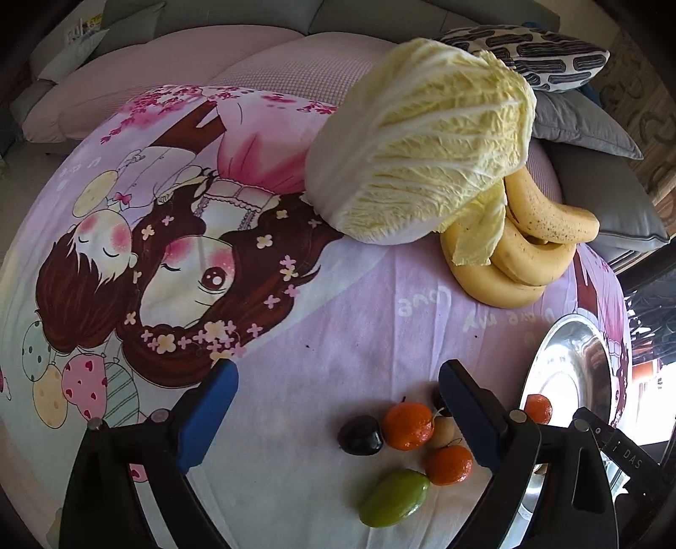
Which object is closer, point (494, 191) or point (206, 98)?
point (494, 191)

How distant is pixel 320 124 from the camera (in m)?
0.267

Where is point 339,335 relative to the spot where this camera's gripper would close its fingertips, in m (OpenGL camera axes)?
(0.002, 0.002, -0.057)

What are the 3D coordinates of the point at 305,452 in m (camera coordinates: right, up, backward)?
(-0.022, -0.113, -0.154)

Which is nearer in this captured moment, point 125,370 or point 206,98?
point 125,370

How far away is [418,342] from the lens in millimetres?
195

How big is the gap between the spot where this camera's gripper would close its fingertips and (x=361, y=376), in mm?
59

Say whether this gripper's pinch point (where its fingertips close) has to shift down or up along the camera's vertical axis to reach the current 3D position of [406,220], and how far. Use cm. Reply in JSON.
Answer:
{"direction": "up", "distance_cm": 7.8}

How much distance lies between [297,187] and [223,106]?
18.9 cm

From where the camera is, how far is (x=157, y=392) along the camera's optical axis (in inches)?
5.83

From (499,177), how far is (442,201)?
3.7 centimetres

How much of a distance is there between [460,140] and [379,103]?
4.1 cm

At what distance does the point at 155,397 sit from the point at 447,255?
259 millimetres

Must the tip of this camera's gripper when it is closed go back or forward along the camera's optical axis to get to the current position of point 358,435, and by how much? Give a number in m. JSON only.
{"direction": "forward", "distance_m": 0.019}

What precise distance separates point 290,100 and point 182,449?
0.385 metres

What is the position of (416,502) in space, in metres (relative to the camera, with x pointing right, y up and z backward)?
(0.056, -0.148, -0.129)

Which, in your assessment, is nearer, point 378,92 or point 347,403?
point 378,92

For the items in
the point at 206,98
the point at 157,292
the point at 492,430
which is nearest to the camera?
the point at 492,430

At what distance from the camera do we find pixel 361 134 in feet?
0.376

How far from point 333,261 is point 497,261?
138 millimetres

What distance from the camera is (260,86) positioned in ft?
1.005

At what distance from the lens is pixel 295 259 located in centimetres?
20.3

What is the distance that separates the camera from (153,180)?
195 millimetres

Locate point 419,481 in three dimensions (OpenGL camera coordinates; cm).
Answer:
(5.8, -13.3, -13.7)

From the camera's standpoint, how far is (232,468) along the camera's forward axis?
140 millimetres

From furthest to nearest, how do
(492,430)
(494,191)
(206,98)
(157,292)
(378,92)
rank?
(206,98), (157,292), (494,191), (378,92), (492,430)

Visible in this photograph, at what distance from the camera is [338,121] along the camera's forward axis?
0.414 feet
